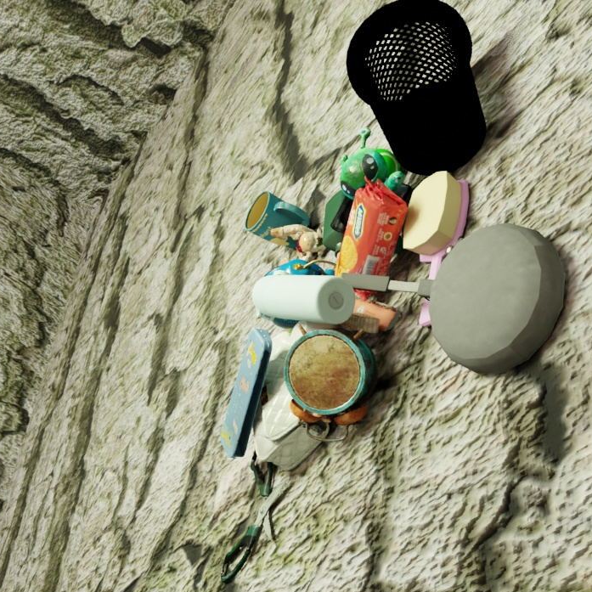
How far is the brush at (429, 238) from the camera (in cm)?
106.3
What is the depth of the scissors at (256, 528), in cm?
120.6
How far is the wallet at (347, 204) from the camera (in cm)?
122.5
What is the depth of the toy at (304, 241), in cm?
140.0
